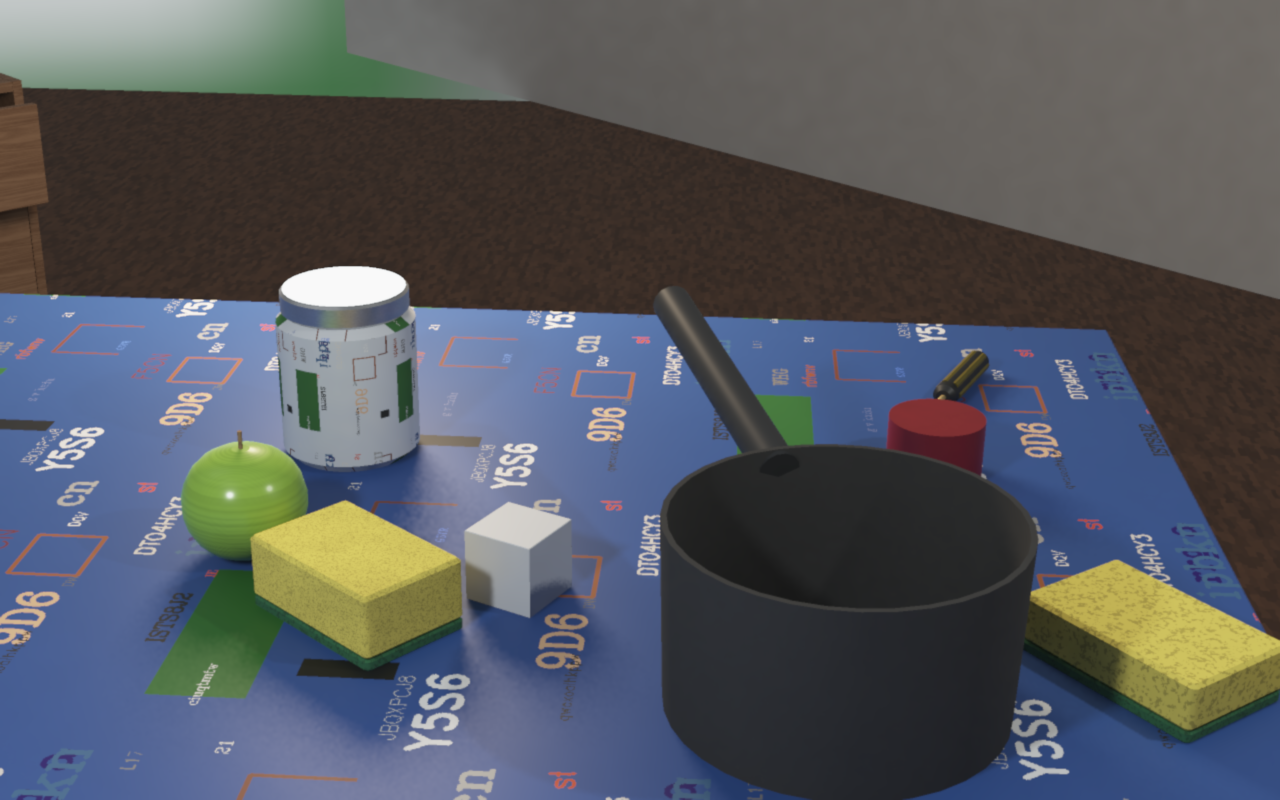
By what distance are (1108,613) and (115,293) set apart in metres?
3.160

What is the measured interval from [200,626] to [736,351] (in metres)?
0.495

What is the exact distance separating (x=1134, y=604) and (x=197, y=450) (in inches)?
22.41

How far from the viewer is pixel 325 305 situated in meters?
1.023

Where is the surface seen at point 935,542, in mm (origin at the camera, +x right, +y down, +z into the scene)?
(146, 70, 870)

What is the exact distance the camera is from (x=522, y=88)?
5.417 metres

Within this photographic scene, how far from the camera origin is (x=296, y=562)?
0.871 metres

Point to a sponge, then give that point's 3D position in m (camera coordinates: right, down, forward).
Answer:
[1153,649], at (0.239, 0.116, 0.820)

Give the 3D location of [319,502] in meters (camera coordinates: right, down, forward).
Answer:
(-0.187, 0.060, 1.024)

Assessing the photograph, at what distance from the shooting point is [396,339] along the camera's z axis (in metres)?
1.043

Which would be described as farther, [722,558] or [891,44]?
[891,44]

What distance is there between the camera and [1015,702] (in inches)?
32.01

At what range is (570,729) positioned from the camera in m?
0.808

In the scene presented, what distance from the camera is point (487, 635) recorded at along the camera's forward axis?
2.905 ft

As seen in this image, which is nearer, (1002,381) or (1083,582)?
(1083,582)

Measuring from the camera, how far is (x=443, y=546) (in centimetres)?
97.5

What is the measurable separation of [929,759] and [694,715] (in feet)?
0.344

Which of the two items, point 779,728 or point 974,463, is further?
point 974,463

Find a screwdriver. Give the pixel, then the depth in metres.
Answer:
(962, 376), 1.178 metres
